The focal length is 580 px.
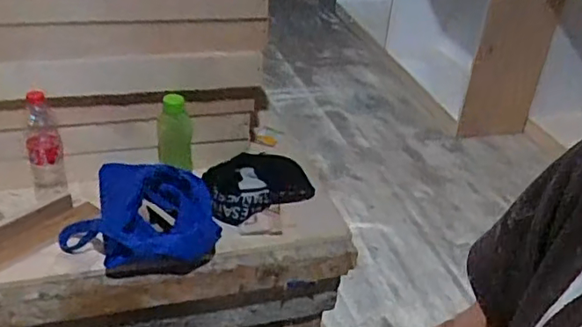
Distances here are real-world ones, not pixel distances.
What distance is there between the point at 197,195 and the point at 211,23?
33.2 centimetres

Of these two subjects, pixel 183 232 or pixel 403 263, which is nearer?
pixel 183 232

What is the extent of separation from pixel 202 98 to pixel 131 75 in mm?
151

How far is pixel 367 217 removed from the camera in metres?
2.246

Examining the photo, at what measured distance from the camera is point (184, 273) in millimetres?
1032

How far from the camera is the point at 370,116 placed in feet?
9.223

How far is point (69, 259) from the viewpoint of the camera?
1.006 m

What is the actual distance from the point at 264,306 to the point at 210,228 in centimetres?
21.0

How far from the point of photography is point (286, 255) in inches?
42.55

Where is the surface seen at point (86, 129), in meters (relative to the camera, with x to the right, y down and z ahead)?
(-0.405, -0.067, 1.140)

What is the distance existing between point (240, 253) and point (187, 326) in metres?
0.192

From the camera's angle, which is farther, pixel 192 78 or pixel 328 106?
pixel 328 106

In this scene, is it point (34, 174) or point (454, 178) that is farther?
point (454, 178)

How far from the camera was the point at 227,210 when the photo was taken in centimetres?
110.5

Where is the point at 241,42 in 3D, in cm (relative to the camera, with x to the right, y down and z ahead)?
(-10.2, -24.9, 118.6)

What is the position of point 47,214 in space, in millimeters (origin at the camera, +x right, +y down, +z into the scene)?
(-444, 94, 1049)

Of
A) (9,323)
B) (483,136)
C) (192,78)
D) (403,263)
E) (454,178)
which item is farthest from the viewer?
(483,136)

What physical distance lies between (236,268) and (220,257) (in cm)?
3.5

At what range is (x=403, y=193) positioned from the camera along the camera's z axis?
2.326m

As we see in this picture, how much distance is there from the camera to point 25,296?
0.949 m

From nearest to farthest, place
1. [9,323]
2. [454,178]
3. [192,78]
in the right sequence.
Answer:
[9,323] → [192,78] → [454,178]

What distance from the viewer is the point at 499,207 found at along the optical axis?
2.195m

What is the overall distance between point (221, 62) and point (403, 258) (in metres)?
1.246
